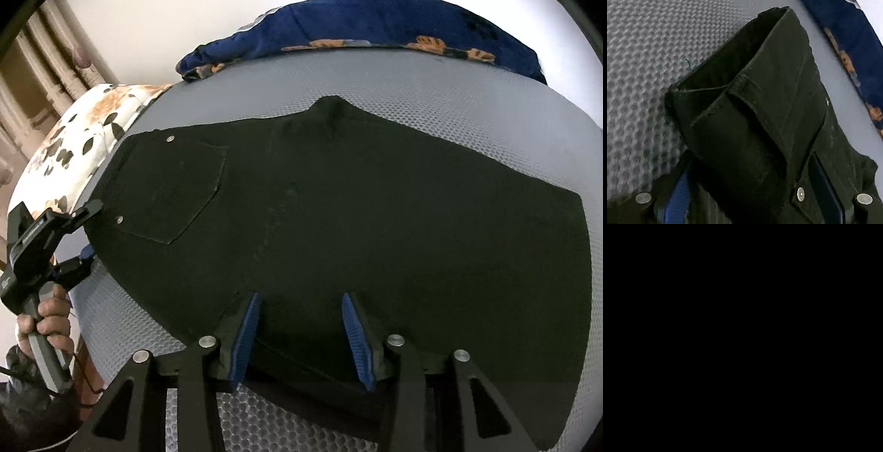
Pixel [879, 174] is at a depth of 455 mm.
The direct distance between pixel [681, 24] and pixel [824, 176] works out to 147 mm.
Between pixel [612, 4] and pixel [673, 38], the distance is 54 mm.
In camera coordinates, pixel [824, 176] has a depth of 88 mm.
Seen from the camera, pixel [612, 4] lies at a depth of 118 mm.
Straight-line distance, pixel [864, 142] to pixel [845, 133]: 125 mm.
